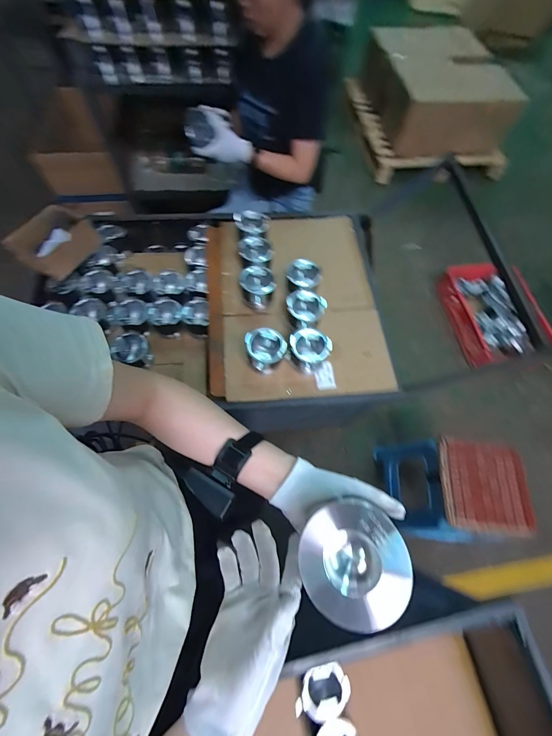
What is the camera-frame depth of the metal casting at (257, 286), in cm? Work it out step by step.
Edges: (257, 266), (257, 311)
Real size parallel to the image plane ≈ 13.8 cm
Apparent size = 311 - 266 = 45 px
Focal length ≈ 290 px
Depth = focal length × real size / apparent size = 290 × 13.8 / 45 = 88.9 cm
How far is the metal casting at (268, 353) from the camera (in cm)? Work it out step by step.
Edges: (265, 327), (265, 374)
Real size parallel to the image plane ≈ 12.5 cm
Apparent size = 374 - 327 = 47 px
Depth = focal length × real size / apparent size = 290 × 12.5 / 47 = 77.1 cm
